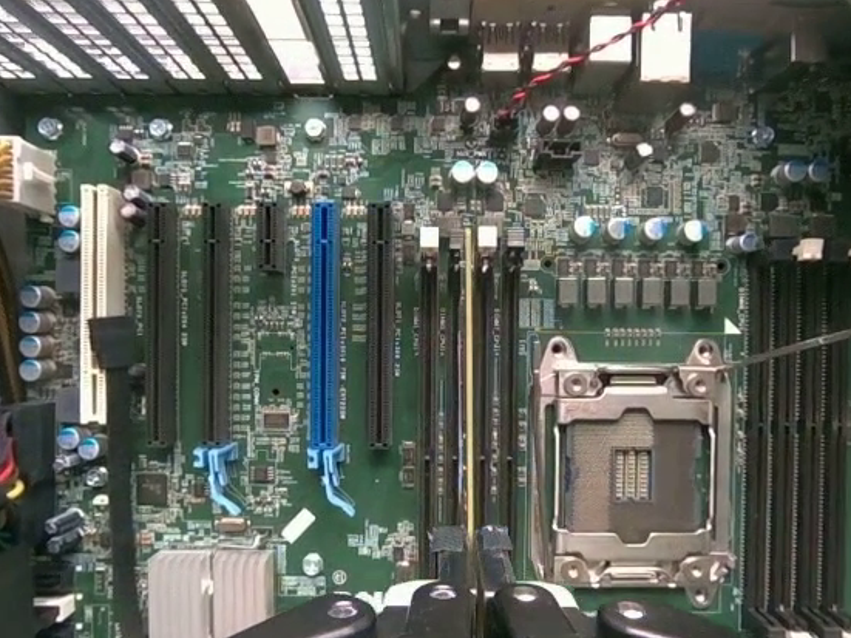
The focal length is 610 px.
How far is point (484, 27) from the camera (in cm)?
21.1
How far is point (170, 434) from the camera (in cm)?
22.5
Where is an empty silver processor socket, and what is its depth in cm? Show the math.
Pixel: (630, 462)
Endpoints: (631, 586), (635, 365)
Apparent span = √((635 − 631)² + (586 − 365)²) = 221 px
Real span ≈ 8.3 cm
Distance = focal length × real span ÷ apparent span = 610 × 8.3 ÷ 221 = 22.9 cm
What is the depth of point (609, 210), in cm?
23.1
